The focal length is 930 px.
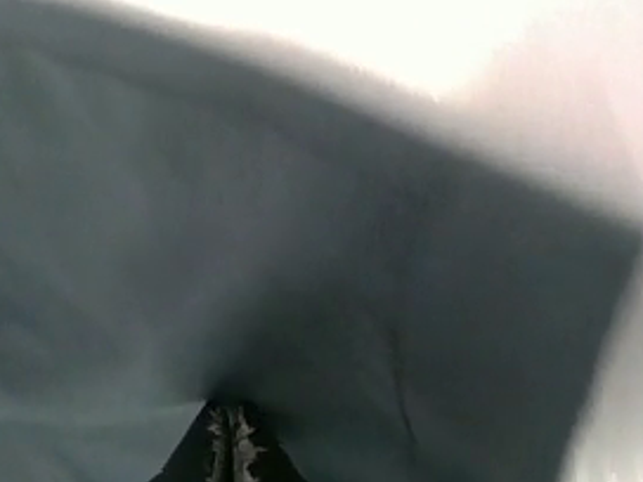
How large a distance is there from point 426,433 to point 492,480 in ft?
0.04

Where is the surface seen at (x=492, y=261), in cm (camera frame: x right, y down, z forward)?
(2.3, 0.2, 12.7)

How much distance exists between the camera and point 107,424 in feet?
0.53

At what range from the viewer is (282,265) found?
13.6 cm

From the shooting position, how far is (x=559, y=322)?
12.7 cm

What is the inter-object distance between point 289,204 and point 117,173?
0.102 feet

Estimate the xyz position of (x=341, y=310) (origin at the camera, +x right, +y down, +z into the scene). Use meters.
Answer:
(0.003, 0.010, 0.136)

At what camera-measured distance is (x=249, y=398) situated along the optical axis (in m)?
0.14

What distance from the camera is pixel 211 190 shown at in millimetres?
140

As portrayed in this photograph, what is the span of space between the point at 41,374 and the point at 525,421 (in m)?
0.09

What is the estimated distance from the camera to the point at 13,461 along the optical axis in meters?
0.17

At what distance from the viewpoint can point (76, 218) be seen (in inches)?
5.99

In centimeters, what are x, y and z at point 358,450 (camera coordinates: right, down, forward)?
(0.5, 3.1, 14.0)

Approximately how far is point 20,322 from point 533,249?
0.09 m

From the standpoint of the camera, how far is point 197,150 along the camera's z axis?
0.460 feet

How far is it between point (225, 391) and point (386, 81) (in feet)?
0.18

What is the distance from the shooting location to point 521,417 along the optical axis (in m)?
0.13
